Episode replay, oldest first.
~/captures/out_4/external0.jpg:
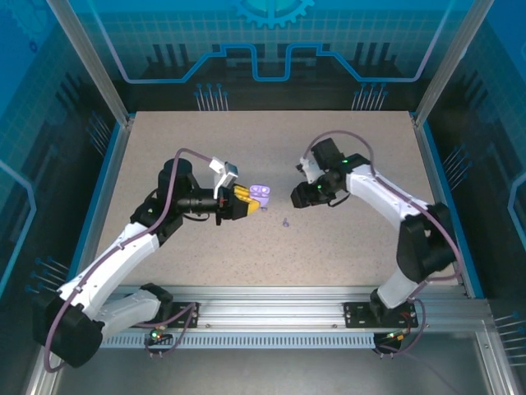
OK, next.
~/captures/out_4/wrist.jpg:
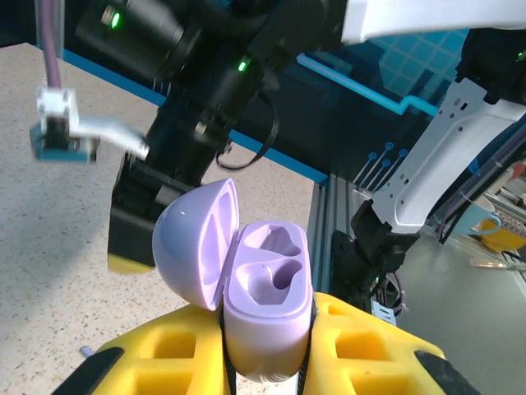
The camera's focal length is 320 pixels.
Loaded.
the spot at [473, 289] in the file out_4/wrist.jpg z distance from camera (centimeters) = 66.1
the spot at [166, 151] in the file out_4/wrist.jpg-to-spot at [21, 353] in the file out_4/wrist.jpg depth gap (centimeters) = 6.0
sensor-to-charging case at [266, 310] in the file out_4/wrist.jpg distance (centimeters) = 6.6
